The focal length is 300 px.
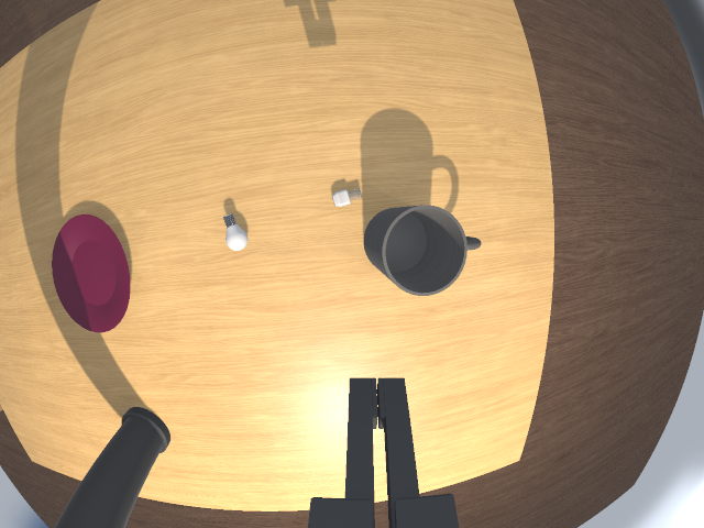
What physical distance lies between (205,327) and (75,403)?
36.9cm

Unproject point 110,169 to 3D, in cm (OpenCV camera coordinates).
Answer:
(-33.2, -12.9, 30.6)

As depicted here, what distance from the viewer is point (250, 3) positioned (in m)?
0.290

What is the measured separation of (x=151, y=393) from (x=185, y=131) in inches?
15.06

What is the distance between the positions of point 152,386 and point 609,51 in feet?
9.585

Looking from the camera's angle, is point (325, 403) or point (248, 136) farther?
point (325, 403)

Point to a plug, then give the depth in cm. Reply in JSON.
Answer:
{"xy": [345, 197], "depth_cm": 33.7}

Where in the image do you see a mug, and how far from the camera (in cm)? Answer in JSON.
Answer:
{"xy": [418, 248], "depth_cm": 36.8}

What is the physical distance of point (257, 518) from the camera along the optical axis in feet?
4.753

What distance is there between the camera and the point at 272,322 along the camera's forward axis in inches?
14.40

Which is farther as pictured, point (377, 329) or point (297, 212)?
point (377, 329)

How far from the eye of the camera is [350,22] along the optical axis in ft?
1.025

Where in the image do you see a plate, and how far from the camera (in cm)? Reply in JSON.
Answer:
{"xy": [91, 273], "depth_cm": 32.0}

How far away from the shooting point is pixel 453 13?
32.2cm

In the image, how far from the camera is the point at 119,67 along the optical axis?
279mm

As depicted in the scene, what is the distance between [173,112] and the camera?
30.7cm

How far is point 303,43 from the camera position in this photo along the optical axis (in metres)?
0.312

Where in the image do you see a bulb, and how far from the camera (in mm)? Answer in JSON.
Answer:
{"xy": [234, 233], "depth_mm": 320}

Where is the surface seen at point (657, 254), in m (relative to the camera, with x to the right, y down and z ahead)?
(2.438, -0.075, 1.514)

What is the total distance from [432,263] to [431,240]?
0.110ft
